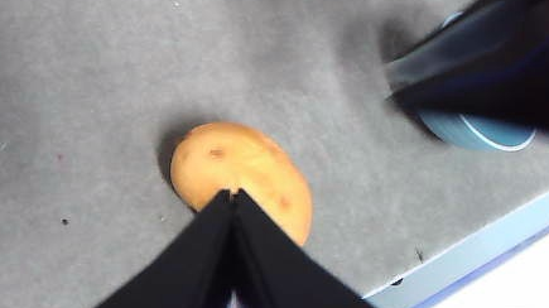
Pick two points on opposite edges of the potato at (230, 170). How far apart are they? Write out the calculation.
Physical span ~ 9.1 cm
Opposite edges: (175, 152), (311, 198)
Span in the image = sqrt((311 - 175)**2 + (198 - 152)**2) = 144 px
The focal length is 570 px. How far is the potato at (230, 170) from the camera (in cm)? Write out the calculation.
Depth = focal length * physical span / span in the image = 570 * 9.1 / 144 = 36.0 cm
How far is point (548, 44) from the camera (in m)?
0.262
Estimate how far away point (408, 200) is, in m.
0.450
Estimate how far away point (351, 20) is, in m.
0.487
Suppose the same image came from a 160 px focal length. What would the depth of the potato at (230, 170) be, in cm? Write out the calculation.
Depth = focal length * physical span / span in the image = 160 * 9.1 / 144 = 10.1 cm
